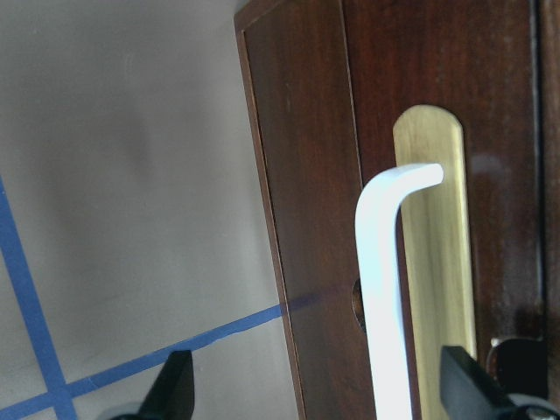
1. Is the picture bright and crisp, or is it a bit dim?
It is fairly dim overall, though the main shapes are still clear enough to make out.
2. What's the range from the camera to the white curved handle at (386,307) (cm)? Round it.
15 centimetres
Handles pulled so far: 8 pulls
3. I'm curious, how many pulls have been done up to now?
So far, 8 pulls have been done.
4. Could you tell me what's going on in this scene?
A camera looks at a dark reddish-brown wooden surface with a pale wooden strip and a curved white handle-like piece on it. To the left is a plain grey surface crossed by blue lines, and dark gripper fingers show at the bottom edge.
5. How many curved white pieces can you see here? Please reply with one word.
One
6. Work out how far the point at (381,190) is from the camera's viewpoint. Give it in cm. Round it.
14 centimetres
